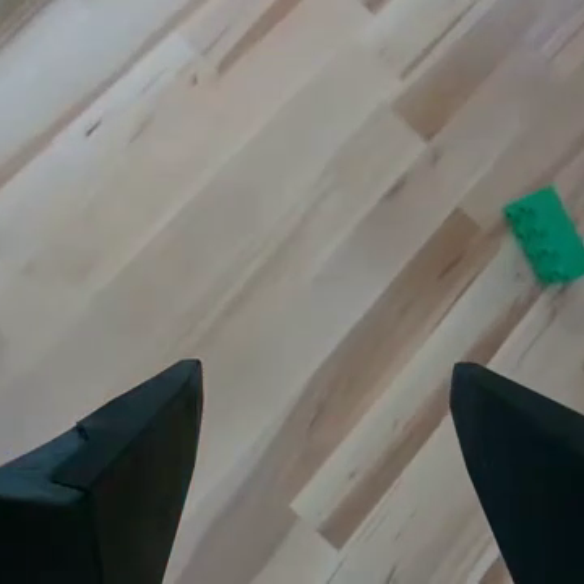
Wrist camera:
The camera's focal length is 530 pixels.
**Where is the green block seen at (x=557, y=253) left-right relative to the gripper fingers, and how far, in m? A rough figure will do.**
Right 0.17 m

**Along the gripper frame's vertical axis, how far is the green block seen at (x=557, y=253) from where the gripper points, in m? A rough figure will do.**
Down 0.04 m

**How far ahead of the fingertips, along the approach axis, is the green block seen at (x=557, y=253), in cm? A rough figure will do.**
24 cm

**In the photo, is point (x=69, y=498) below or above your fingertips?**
Below

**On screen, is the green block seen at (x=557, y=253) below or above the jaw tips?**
Above

